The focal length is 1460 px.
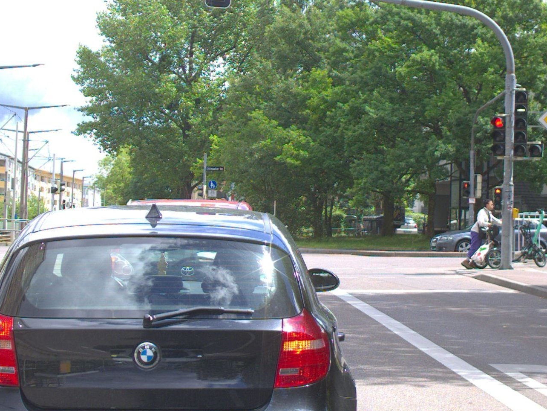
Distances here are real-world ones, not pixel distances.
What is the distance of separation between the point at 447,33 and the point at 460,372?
152ft

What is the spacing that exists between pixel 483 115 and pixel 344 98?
1123cm

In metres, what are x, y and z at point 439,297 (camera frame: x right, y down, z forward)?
(2.54, 1.40, 22.42)

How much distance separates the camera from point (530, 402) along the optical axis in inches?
431

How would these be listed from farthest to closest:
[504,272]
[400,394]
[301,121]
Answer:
[301,121] → [504,272] → [400,394]

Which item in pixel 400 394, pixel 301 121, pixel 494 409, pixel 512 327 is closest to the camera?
pixel 494 409

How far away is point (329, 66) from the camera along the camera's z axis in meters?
74.4

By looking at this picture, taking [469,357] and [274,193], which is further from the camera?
[274,193]

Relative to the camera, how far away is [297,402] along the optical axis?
213 inches

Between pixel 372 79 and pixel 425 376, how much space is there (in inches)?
1837

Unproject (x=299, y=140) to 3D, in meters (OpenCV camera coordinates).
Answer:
(1.16, -2.88, 65.06)

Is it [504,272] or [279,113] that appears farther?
[279,113]

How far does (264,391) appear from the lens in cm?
547

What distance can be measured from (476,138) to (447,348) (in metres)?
42.6

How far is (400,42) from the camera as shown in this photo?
61.4 meters

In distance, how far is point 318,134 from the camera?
214 feet

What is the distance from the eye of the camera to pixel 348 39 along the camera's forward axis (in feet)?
226

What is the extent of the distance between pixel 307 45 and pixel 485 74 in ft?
49.3

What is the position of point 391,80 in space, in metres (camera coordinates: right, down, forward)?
(4.74, -4.99, 58.71)

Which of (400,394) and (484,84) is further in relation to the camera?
(484,84)

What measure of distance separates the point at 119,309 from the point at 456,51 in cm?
5299

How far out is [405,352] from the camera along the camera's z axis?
14.4m

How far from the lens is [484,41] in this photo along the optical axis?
57.4 meters
